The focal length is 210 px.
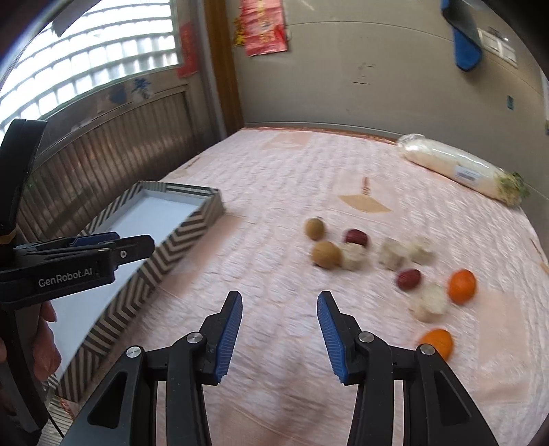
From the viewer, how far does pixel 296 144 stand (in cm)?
45.8

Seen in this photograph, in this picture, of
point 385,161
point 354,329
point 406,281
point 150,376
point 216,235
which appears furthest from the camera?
point 385,161

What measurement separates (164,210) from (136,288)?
0.568 feet

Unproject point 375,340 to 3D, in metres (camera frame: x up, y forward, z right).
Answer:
(-0.038, 0.071, 0.040)

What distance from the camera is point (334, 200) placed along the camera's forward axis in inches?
11.20

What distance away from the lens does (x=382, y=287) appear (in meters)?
0.18

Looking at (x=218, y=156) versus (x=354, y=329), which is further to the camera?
(x=218, y=156)

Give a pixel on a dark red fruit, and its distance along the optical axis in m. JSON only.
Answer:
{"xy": [356, 237], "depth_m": 0.209}

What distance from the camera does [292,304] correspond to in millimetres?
180

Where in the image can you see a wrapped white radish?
(459, 168)

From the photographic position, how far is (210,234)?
257mm

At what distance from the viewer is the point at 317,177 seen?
33.5 centimetres

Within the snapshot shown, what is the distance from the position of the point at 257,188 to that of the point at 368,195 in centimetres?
17.2

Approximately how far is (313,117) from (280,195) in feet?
1.73

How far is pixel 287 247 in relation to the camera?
0.750ft

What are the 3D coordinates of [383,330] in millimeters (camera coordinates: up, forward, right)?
(-72, 149, 89)

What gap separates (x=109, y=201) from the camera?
16.62 inches

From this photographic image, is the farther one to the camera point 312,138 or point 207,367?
point 312,138

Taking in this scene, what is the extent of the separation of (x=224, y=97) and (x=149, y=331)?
2.589ft
